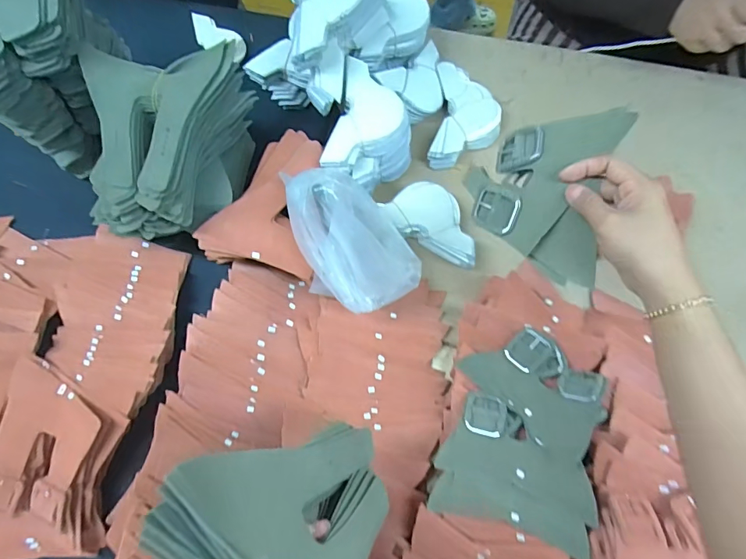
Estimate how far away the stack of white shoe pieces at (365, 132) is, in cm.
61.3
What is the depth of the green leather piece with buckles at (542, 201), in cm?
41.3
